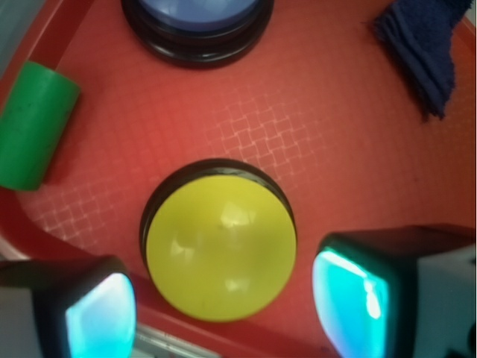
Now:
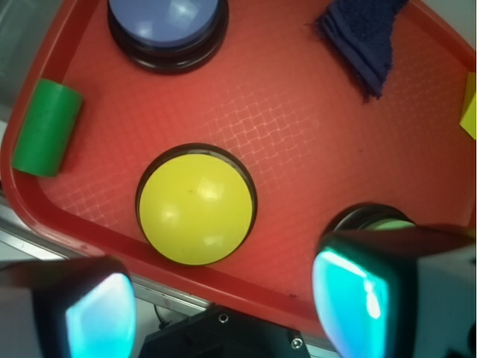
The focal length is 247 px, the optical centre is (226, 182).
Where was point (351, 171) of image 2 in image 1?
[404, 204]
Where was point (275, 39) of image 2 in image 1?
[326, 37]
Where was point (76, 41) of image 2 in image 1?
[78, 18]
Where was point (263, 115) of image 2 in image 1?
[307, 128]
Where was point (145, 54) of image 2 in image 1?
[166, 40]
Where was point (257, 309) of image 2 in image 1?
out of view
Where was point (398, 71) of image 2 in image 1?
[457, 89]
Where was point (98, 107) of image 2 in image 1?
[100, 103]
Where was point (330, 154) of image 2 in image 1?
[382, 182]
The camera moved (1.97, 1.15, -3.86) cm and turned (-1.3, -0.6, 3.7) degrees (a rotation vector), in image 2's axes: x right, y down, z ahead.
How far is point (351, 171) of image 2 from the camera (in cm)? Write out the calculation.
Match in image 1: (404, 204)
Lens distortion: too large to triangulate
Estimated depth ≈ 19.3 cm
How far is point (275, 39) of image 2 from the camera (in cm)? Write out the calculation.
Match in image 1: (326, 37)
Lens distortion: too large to triangulate
Estimated depth ≈ 18.2 cm
